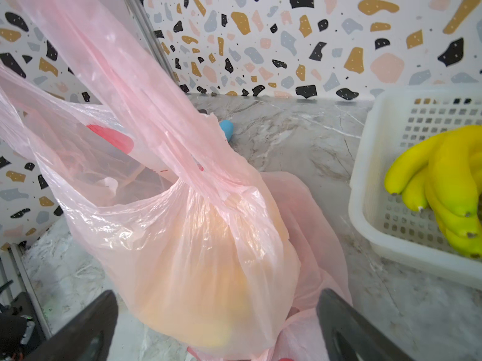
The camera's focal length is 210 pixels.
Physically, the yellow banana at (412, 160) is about 10.9 cm in length.
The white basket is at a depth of 32.5 cm.
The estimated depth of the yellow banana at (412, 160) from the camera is 30.3 cm.
